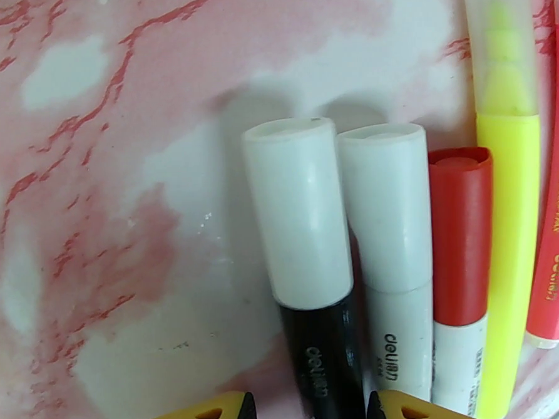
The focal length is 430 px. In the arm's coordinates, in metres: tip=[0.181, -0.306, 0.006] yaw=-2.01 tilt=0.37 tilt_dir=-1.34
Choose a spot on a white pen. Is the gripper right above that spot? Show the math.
White pen: at (389, 226)
Going straight down, the gripper lands at: (287, 394)
Offset right in the picture ≈ 0.017 m
Offset up in the picture ≈ 0.043 m
Picture right, in the arm's axes = (cos(yaw), sin(yaw)) = (cos(-2.01), sin(-2.01)) = (-0.425, -0.905)
Picture up, in the arm's axes = (-sin(yaw), cos(yaw)) = (0.905, -0.425)
Move = offset right · picture right + offset up · picture up = 0.017 · (-0.425, -0.905) + 0.043 · (0.905, -0.425) = (0.032, -0.034) m
Target = tip + move = (0.181, -0.306) + (0.032, -0.034) = (0.213, -0.340) m
Distance to move = √(0.032² + (-0.034)²) = 0.047 m
Lined up (within 0.02 m)? 0.047 ≥ 0.02, so no
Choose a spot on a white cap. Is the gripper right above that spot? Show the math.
White cap: at (299, 208)
Going straight down, the gripper lands at: (287, 394)
Offset right in the picture ≈ -0.001 m
Offset up in the picture ≈ 0.048 m
Picture right, in the arm's axes = (cos(yaw), sin(yaw)) = (cos(-2.01), sin(-2.01)) = (-0.425, -0.905)
Picture up, in the arm's axes = (-sin(yaw), cos(yaw)) = (0.905, -0.425)
Move = offset right · picture right + offset up · picture up = -0.001 · (-0.425, -0.905) + 0.048 · (0.905, -0.425) = (0.044, -0.019) m
Target = tip + move = (0.181, -0.306) + (0.044, -0.019) = (0.225, -0.325) m
Distance to move = √(0.044² + (-0.019)²) = 0.048 m
Lined up (within 0.02 m)? 0.048 ≥ 0.02, so no
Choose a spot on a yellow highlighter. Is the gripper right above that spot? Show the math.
Yellow highlighter: at (502, 139)
Going straight down, the gripper lands at: (287, 394)
Offset right in the picture ≈ 0.046 m
Offset up in the picture ≈ 0.059 m
Picture right, in the arm's axes = (cos(yaw), sin(yaw)) = (cos(-2.01), sin(-2.01)) = (-0.425, -0.905)
Picture up, in the arm's axes = (-sin(yaw), cos(yaw)) = (0.905, -0.425)
Move = offset right · picture right + offset up · picture up = 0.046 · (-0.425, -0.905) + 0.059 · (0.905, -0.425) = (0.034, -0.067) m
Target = tip + move = (0.181, -0.306) + (0.034, -0.067) = (0.215, -0.373) m
Distance to move = √(0.034² + (-0.067)²) = 0.075 m
Lined up (within 0.02 m)? 0.075 ≥ 0.02, so no
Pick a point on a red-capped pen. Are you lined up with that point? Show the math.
Red-capped pen: at (460, 237)
Going straight down, the gripper lands at: (287, 394)
Offset right in the picture ≈ 0.035 m
Offset up in the picture ≈ 0.039 m
Picture right, in the arm's axes = (cos(yaw), sin(yaw)) = (cos(-2.01), sin(-2.01)) = (-0.425, -0.905)
Picture up, in the arm's axes = (-sin(yaw), cos(yaw)) = (0.905, -0.425)
Move = offset right · picture right + offset up · picture up = 0.035 · (-0.425, -0.905) + 0.039 · (0.905, -0.425) = (0.020, -0.048) m
Target = tip + move = (0.181, -0.306) + (0.020, -0.048) = (0.201, -0.354) m
Distance to move = √(0.020² + (-0.048)²) = 0.052 m
Lined up (within 0.02 m)? 0.052 ≥ 0.02, so no
